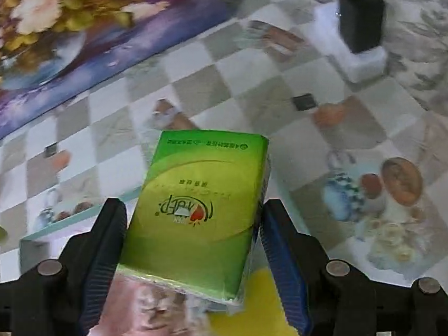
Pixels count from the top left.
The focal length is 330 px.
With col = 1 - int(2 * x / width), which index would the pink fluffy cloth at pixel (144,333) get, column 1 or column 0?

column 1

If the robot turns its camera a little to the right, does the pink fluffy cloth at pixel (144,333) move toward the middle of the view?

no

